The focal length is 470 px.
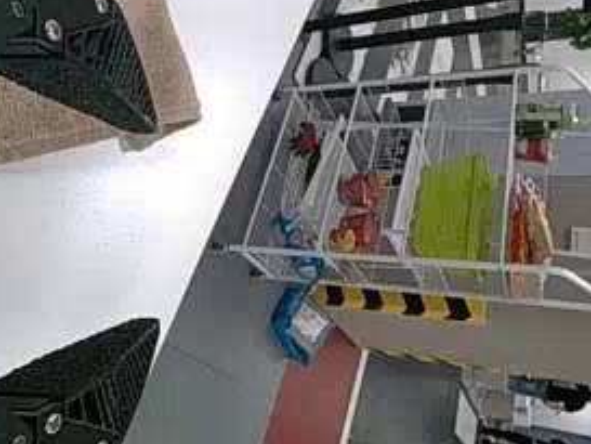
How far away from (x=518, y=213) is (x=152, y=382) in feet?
3.846

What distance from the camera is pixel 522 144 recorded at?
4.988 feet

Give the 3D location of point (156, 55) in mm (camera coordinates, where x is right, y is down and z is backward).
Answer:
(-81, -98, -284)

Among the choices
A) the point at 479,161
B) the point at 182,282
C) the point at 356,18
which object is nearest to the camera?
the point at 182,282

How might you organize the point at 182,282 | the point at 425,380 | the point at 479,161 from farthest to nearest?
the point at 425,380
the point at 479,161
the point at 182,282

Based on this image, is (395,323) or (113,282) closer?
(113,282)

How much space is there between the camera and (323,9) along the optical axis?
2.229 metres

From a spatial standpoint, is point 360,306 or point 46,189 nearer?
point 46,189

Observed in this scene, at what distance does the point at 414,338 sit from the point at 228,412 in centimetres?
104.9

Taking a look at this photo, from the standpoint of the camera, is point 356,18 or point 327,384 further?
point 327,384

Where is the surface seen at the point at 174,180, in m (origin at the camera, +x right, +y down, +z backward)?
(-0.087, -0.030, -0.348)

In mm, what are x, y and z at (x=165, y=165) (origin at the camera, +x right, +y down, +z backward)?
(-91, -40, -341)

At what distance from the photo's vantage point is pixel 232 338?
175.0 centimetres

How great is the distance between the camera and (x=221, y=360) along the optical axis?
5.568 feet

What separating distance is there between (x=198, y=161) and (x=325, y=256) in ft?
3.589

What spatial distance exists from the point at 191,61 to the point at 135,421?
1.283 m

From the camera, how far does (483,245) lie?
1326 mm

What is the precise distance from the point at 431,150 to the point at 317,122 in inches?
19.24

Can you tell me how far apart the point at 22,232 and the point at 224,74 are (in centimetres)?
20.4

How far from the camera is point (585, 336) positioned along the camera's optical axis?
174.0 cm

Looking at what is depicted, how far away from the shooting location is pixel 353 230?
1534mm

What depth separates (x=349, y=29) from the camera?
7.822 feet

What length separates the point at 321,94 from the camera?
1.932 m
